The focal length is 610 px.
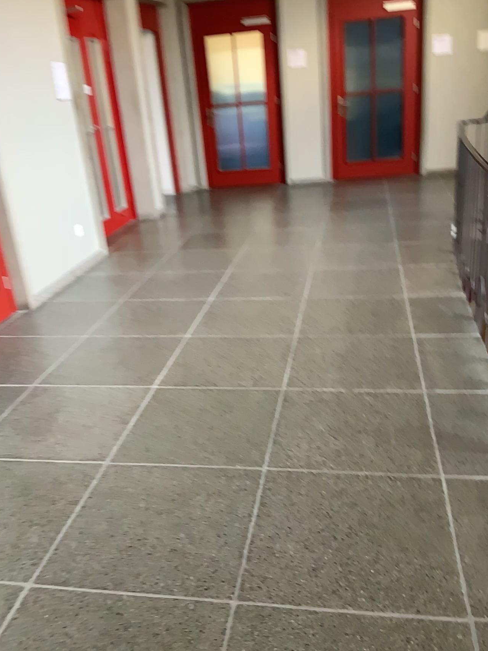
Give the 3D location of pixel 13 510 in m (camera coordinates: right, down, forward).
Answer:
(-0.89, 0.72, 2.35)

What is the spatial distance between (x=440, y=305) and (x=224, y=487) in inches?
86.9

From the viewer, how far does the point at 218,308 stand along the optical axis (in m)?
4.22

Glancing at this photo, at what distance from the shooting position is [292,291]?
442cm

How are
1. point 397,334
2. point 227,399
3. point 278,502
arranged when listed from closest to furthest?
point 278,502, point 227,399, point 397,334

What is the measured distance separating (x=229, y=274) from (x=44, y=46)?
230 centimetres

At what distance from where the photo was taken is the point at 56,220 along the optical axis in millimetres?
4989

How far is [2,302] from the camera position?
14.4 feet

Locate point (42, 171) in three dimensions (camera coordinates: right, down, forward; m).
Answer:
(-1.59, -1.21, 4.79)

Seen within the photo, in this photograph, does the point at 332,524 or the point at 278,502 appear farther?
the point at 278,502

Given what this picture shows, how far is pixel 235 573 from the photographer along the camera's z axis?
1965mm

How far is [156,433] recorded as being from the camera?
9.14 feet

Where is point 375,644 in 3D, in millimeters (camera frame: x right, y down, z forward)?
(364, 886, 1685)

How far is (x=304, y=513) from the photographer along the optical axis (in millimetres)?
2205

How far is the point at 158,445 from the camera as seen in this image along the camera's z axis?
2697mm

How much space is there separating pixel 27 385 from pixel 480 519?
94.0 inches

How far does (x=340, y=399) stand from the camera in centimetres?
292

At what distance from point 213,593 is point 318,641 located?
0.36 m

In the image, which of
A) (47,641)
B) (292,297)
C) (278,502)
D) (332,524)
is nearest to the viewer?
(47,641)

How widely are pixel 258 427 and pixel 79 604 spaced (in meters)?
1.12

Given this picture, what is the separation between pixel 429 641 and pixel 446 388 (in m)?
1.47

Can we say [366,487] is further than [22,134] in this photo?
No

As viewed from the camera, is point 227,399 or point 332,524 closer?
point 332,524
